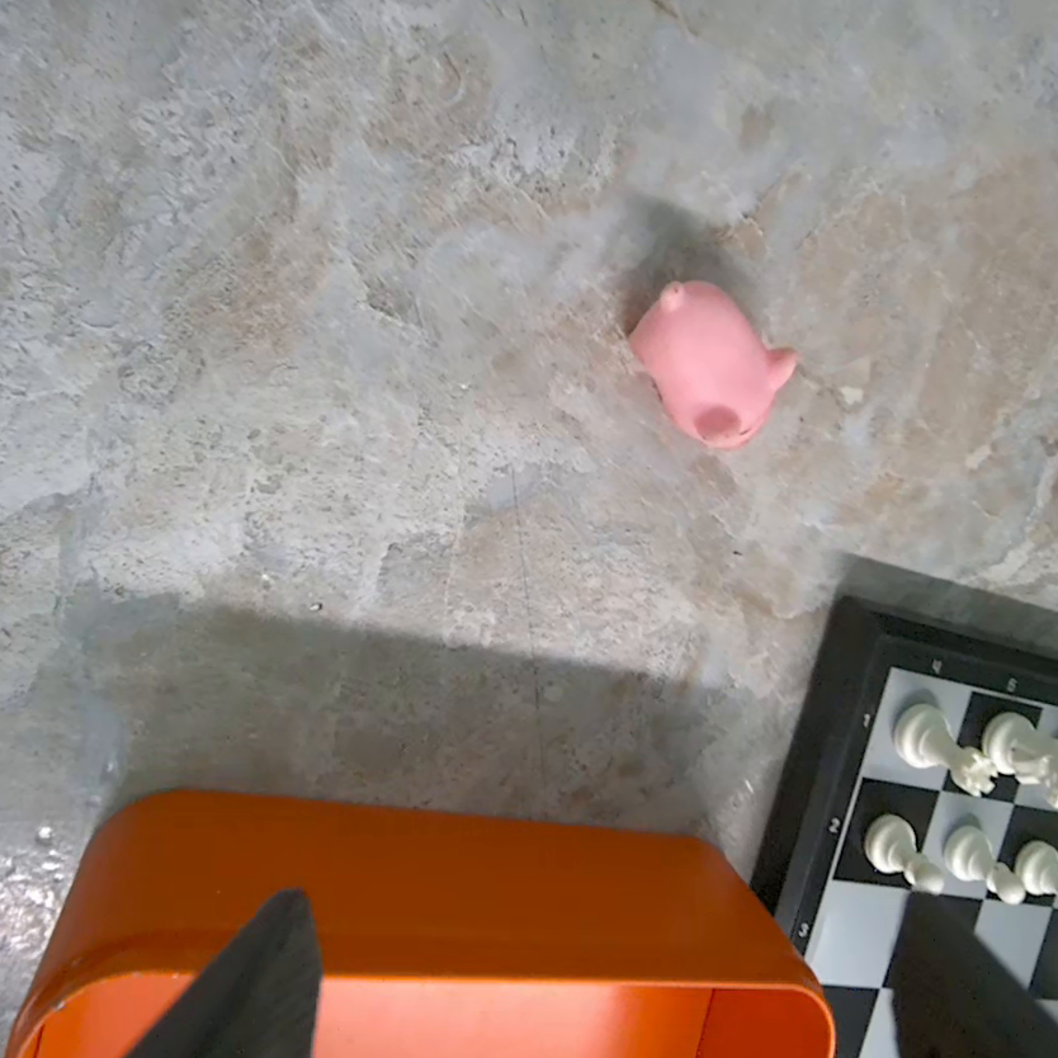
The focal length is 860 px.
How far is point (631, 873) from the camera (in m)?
0.234
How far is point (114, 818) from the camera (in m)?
0.204
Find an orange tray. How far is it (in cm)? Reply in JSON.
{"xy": [574, 1019], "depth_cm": 25.6}
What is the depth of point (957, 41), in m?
0.260
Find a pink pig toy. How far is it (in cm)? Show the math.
Position in the image: (717, 374)
Edges: (647, 313), (768, 416)
Size in the image = √((768 - 647)² + (416 - 313)²) = 159 px
Physical size ≈ 4.1 cm
Depth = focal length × physical size / size in the image = 860 × 4.1 / 159 = 22.2 cm
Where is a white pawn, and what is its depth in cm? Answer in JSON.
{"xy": [894, 855], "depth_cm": 26.0}
